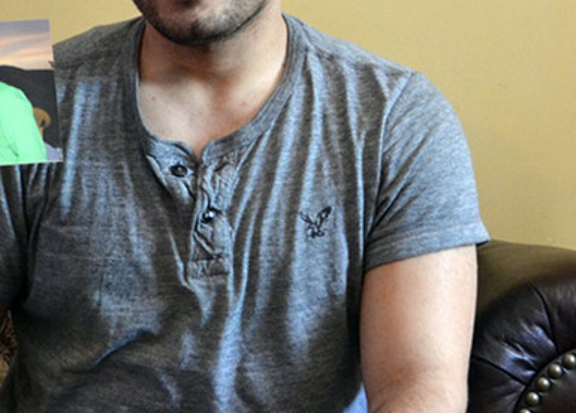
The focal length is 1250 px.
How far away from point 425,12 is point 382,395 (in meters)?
1.02

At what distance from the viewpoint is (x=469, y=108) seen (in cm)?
211

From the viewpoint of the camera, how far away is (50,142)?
1182mm

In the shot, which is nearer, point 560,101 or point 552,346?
point 552,346

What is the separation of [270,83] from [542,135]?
33.3 inches

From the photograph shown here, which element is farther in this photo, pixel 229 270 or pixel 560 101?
pixel 560 101

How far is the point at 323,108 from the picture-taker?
1.37 metres

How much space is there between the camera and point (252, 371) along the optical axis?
1.27 m

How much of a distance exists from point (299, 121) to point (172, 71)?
6.2 inches

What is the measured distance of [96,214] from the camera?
1.30 metres

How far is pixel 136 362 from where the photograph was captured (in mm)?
1278

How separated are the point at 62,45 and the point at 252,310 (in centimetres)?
41

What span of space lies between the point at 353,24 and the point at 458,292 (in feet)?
2.97

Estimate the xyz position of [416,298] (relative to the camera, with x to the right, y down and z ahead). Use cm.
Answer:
(13, 9, 125)

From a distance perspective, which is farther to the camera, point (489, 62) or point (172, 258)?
point (489, 62)

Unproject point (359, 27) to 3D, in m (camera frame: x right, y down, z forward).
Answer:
(0.12, -0.30, 2.10)

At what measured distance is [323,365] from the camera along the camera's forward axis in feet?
4.27

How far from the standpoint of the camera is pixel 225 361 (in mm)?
1266

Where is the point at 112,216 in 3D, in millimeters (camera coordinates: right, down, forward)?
(-183, 10, 1302)

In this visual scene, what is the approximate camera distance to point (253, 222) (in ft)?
4.24

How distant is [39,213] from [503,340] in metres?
0.51
